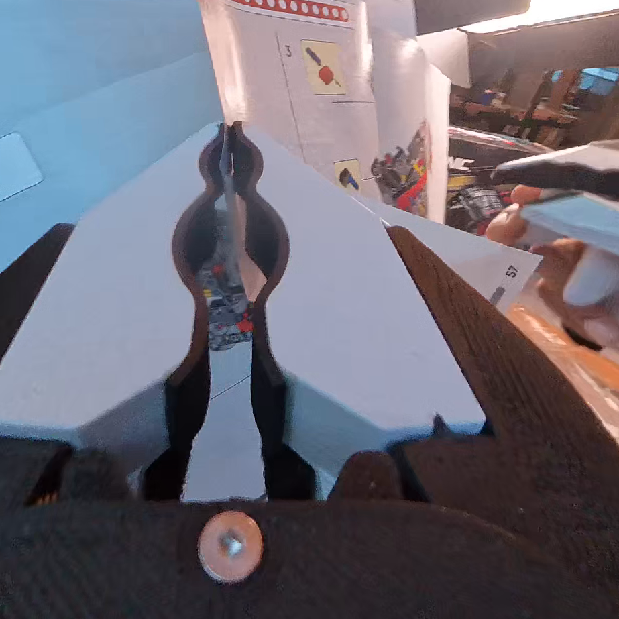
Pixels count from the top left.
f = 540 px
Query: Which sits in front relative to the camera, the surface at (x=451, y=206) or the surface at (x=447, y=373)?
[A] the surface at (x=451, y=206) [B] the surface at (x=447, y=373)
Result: B
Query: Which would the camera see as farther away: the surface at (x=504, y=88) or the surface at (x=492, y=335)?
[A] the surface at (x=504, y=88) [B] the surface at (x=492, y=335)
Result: A
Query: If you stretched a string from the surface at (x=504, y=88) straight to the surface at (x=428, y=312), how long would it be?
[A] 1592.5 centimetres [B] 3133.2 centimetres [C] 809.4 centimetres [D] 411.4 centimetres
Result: D
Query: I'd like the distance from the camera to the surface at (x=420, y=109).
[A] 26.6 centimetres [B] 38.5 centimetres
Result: B
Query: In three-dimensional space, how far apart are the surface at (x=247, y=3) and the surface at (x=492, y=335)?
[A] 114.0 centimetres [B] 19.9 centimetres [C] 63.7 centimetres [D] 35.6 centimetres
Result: B
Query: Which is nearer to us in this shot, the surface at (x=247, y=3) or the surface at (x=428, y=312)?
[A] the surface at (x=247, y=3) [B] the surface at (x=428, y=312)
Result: B
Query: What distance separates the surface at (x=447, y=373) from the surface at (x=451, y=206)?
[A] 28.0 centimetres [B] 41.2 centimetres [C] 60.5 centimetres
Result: C
